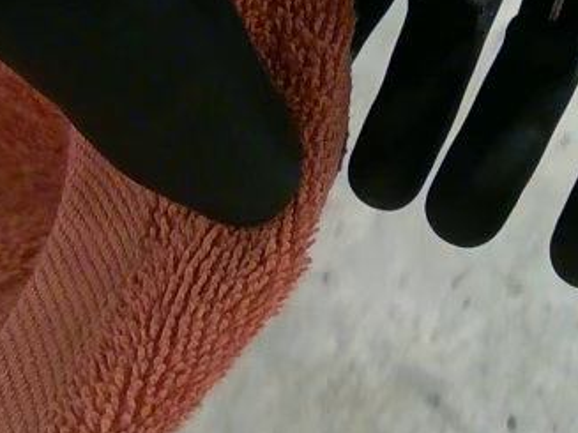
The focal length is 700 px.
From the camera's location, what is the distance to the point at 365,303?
1.791ft

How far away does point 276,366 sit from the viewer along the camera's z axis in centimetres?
52.0

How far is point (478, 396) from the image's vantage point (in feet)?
1.699

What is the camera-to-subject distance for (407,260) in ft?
1.848

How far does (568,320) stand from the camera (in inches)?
21.66

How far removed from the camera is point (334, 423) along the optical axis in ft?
1.653

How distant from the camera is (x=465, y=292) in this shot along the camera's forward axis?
0.555m

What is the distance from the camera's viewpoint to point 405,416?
1.670 ft

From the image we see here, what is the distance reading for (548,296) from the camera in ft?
1.834
